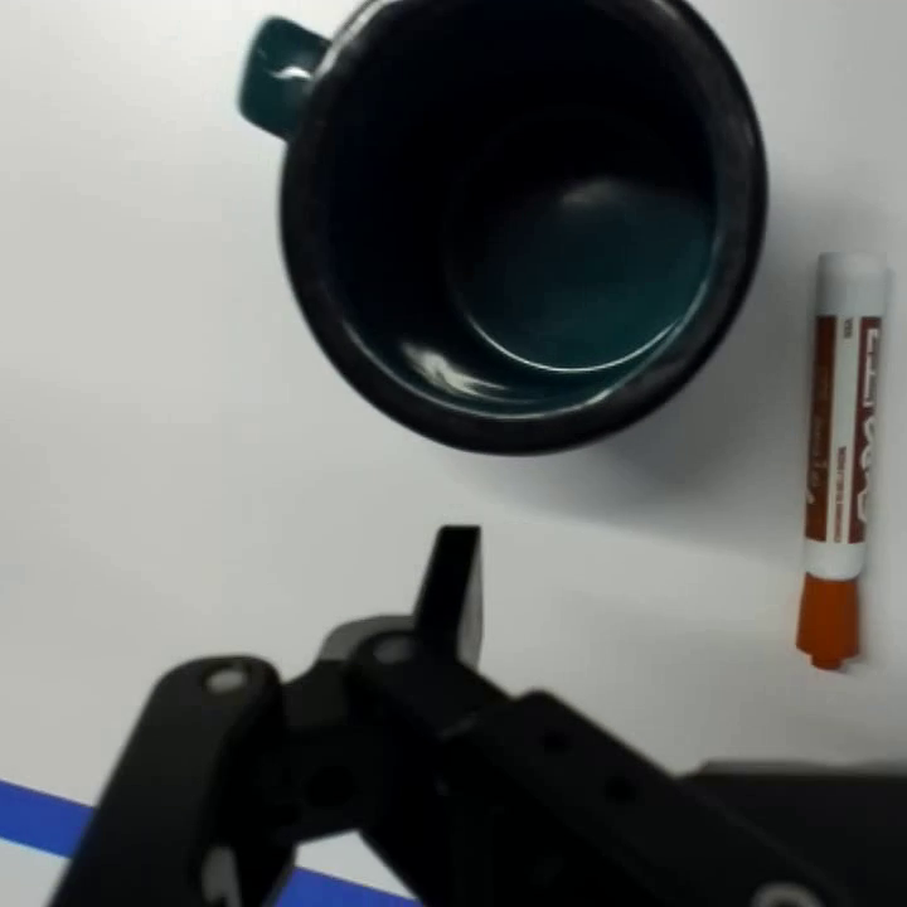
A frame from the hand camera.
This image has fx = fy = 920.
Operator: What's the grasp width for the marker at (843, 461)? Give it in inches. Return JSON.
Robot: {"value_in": 0.7}
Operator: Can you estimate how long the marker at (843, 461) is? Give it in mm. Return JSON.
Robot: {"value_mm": 121}
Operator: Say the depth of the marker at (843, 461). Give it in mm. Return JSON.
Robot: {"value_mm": 261}
